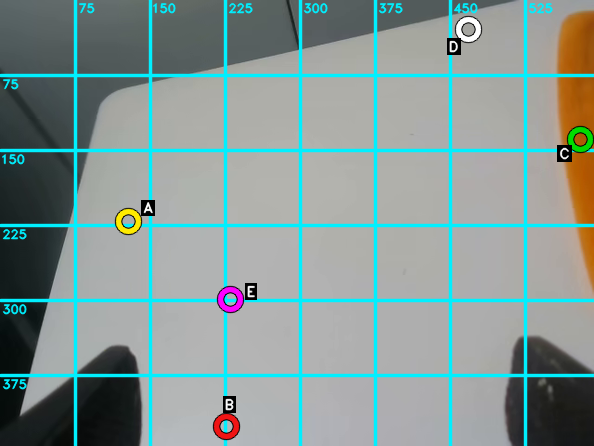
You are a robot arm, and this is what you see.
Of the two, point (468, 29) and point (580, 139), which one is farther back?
point (468, 29)
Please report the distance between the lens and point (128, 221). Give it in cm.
53.5 centimeters
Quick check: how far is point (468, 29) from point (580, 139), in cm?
22.8 centimeters
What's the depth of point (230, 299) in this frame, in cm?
45.7 centimeters
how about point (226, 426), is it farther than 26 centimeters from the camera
yes
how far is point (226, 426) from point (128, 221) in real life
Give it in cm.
23.0 centimeters
